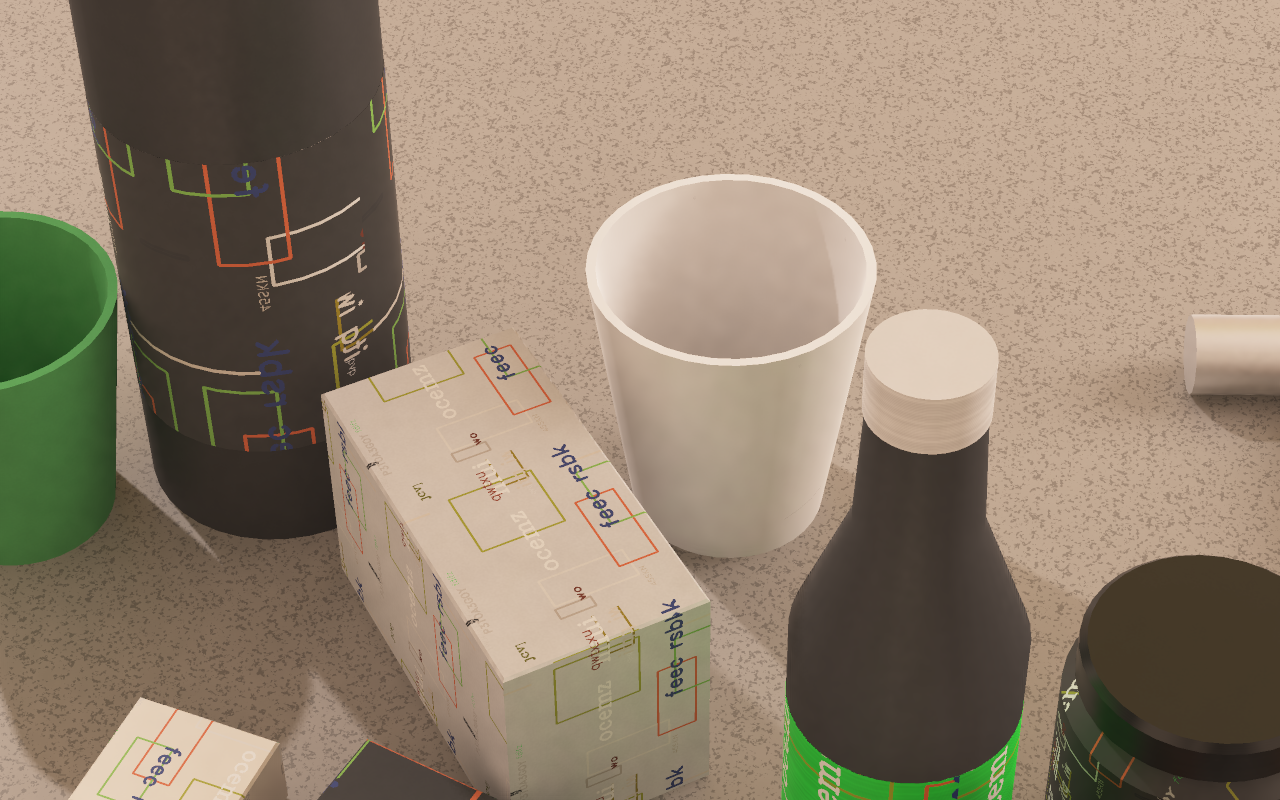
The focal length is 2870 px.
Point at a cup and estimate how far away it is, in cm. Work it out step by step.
Position in the image: (730, 298)
Opposite edges: (710, 175), (790, 540)
Apparent size = √((790 - 710)² + (540 - 175)²) = 374 px
Real size ≈ 11.9 cm
Depth = focal length · real size / apparent size = 2870 · 11.9 / 374 = 91.3 cm
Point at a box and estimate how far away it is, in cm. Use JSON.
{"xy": [519, 579], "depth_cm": 80.4}
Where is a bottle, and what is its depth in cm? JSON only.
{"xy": [911, 592], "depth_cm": 67.3}
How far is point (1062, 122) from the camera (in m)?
1.07
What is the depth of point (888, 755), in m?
0.70
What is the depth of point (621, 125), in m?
1.08
